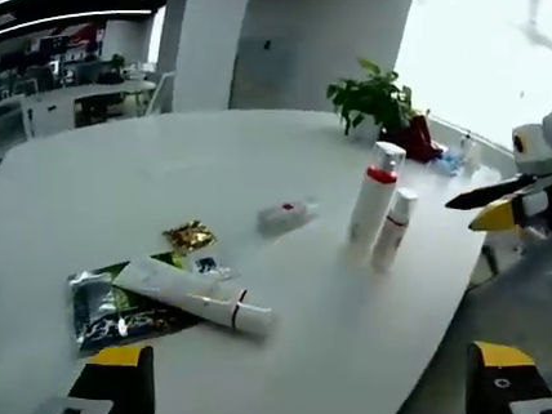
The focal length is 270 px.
### depth check: the spot at pixel column 405, row 141 beyond the spot at pixel column 413, row 311? Reply YES or NO.
YES

### Does the camera see the spot at pixel column 311, row 48 at a greater distance than the spot at pixel column 481, row 132? Reply YES or NO.
YES

### Say how far the spot at pixel column 222, row 88 is from the spot at pixel column 405, row 141.
2.50 meters

